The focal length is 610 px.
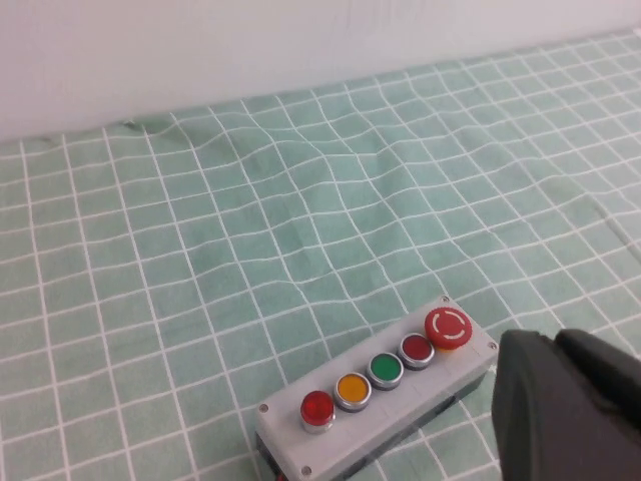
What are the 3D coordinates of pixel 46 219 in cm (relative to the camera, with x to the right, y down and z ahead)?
(-28.5, -2.7, 63.3)

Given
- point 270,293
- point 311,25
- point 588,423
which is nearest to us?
point 588,423

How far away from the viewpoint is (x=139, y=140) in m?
0.717

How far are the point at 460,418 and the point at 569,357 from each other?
1.318 feet

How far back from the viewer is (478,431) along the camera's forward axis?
47.7 cm

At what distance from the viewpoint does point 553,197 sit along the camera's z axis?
2.207 ft

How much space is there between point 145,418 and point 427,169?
406mm

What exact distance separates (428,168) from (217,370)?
1.126 ft

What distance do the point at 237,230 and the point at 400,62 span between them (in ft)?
1.184

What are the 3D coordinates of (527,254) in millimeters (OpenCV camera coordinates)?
(206, 7, 616)

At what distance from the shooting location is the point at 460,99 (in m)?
0.806

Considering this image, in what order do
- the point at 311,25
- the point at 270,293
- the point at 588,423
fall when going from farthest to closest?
the point at 311,25 → the point at 270,293 → the point at 588,423

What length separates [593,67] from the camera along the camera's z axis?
33.61 inches

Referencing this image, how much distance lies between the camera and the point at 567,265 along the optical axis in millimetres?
606

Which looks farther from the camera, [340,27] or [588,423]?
[340,27]

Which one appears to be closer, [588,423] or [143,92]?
[588,423]

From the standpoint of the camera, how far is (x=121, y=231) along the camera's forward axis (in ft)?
2.033

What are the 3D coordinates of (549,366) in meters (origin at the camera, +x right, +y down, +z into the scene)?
(0.037, 0.019, 0.099)

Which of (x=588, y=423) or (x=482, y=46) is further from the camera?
(x=482, y=46)

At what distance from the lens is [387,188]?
678 mm

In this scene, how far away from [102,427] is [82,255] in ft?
0.620

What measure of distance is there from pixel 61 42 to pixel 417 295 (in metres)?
0.444

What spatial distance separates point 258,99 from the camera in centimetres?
78.4
